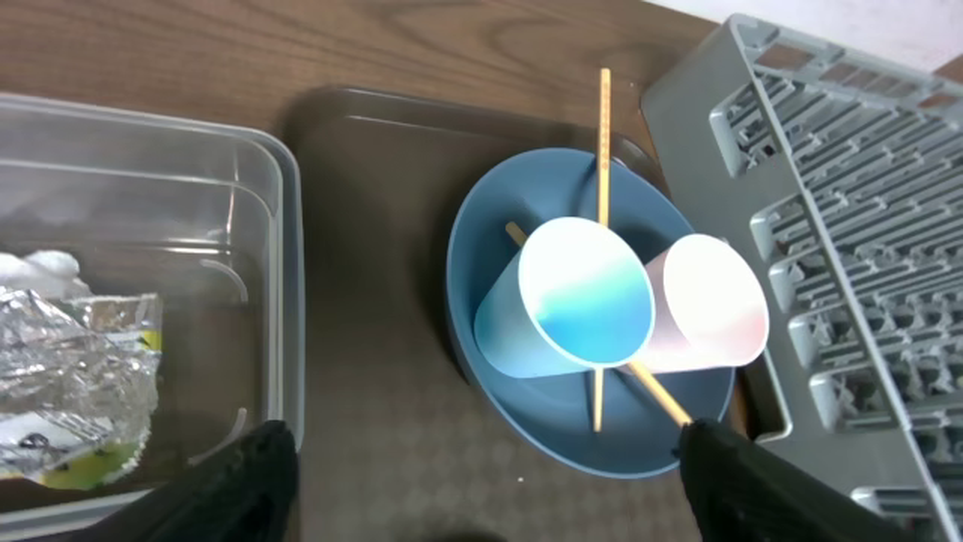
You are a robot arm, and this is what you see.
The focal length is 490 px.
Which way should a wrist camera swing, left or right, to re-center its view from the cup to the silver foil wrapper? Left
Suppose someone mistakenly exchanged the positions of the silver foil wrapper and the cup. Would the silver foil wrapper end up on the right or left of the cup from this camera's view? Right
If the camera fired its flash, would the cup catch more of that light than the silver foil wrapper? No
